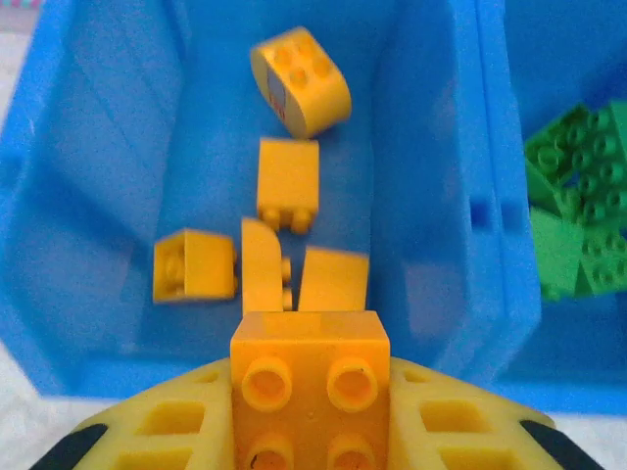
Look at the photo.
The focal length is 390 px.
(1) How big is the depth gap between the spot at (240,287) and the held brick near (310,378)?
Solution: Roughly 135 mm
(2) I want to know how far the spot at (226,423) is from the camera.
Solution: Roughly 69 mm
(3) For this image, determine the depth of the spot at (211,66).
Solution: Roughly 252 mm
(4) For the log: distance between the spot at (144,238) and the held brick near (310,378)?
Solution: Roughly 155 mm
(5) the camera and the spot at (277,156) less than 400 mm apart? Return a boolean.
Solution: True
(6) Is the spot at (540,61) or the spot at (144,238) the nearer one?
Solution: The spot at (144,238)
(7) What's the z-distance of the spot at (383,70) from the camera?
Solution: Roughly 234 mm
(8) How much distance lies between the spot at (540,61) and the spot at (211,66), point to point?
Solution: Roughly 211 mm
